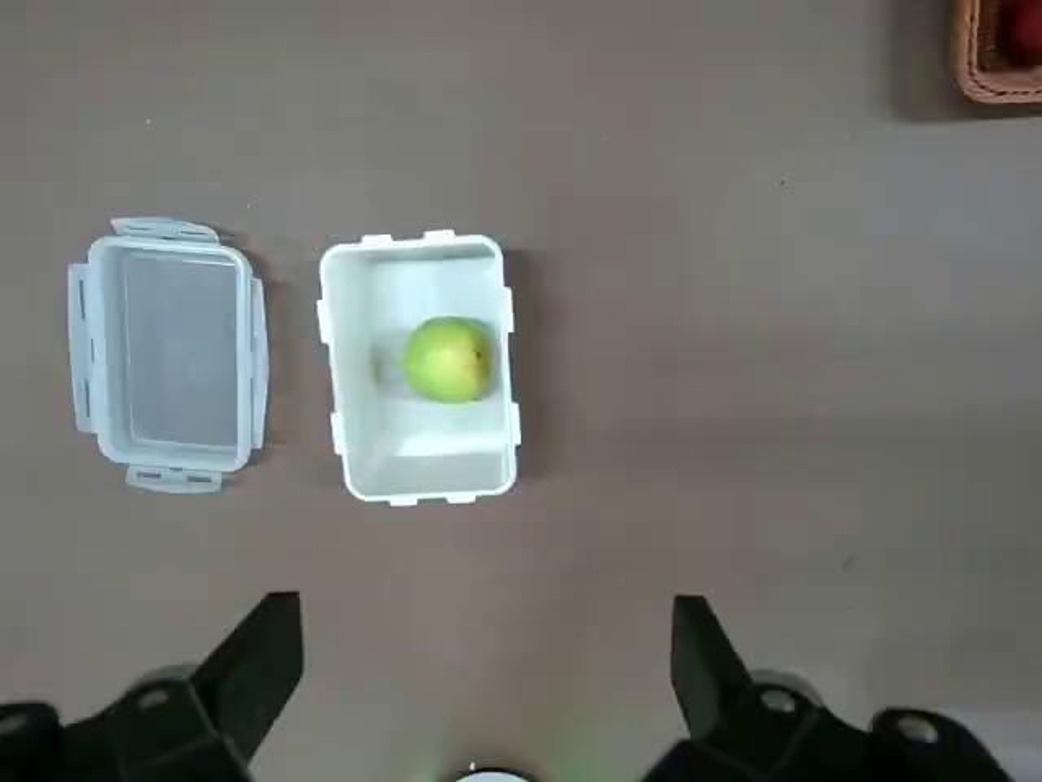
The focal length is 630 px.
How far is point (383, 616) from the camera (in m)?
0.69
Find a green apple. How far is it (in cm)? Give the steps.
Location: (445, 360)
Edge pixels: (448, 316), (448, 403)
Span in the image = 403 - 316 = 87 px
True span ≈ 7.9 cm
Distance = focal length * true span / span in the image = 630 * 7.9 / 87 = 57.2 cm
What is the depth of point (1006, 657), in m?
0.68
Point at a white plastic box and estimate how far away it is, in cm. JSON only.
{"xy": [422, 466], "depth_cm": 61.8}
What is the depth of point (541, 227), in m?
0.61
